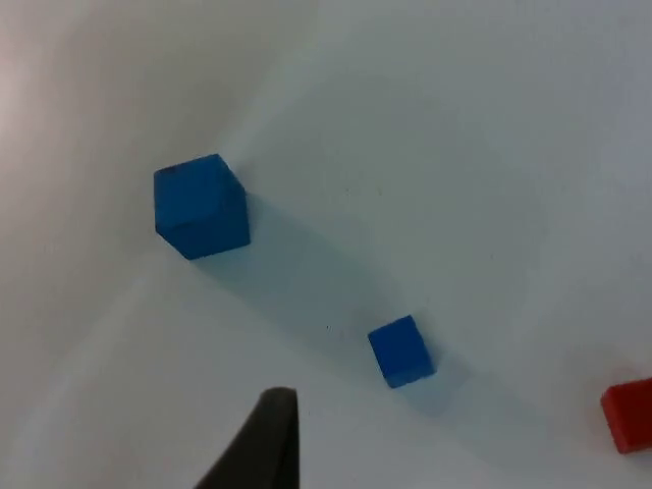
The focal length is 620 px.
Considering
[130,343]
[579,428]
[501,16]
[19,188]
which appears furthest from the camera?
[19,188]

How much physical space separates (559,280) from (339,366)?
0.145 metres

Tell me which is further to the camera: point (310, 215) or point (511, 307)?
point (310, 215)

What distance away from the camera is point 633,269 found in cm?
37.5

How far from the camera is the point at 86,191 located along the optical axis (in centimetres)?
50.2

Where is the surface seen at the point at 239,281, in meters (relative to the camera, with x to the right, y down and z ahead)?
(-0.059, 0.014, 0.434)

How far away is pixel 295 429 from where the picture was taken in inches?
4.07

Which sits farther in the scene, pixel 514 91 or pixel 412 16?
pixel 412 16

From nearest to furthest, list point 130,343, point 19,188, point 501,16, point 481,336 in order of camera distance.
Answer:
point 481,336, point 130,343, point 501,16, point 19,188

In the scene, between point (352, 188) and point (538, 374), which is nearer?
point (538, 374)

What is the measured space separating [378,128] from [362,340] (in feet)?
0.540

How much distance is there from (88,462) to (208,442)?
8.1 cm

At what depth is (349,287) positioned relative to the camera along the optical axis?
0.413 m

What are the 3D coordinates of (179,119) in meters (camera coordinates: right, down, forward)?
(-0.119, -0.117, 0.511)

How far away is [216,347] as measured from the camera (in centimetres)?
41.6

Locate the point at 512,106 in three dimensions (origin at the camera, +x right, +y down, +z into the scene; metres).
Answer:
(0.133, -0.110, 0.442)

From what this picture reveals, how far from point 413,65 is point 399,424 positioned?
10.70 inches

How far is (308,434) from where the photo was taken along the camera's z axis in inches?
14.84

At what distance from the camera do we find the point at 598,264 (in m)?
0.381

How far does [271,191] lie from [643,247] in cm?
25.0

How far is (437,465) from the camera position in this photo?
35.3cm

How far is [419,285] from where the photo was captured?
0.402m

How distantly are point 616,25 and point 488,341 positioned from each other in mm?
256
